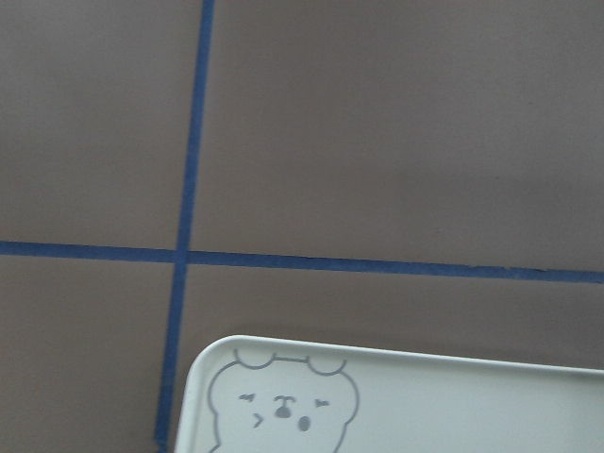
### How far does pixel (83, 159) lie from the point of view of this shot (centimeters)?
~33.8 centimeters

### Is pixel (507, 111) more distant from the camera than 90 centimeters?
no

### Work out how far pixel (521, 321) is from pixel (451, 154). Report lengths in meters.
~0.151 meters

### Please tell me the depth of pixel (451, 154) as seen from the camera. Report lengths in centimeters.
~37.7 centimeters

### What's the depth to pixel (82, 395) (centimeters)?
~31.4 centimeters

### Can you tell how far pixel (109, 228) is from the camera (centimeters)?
~33.3 centimeters

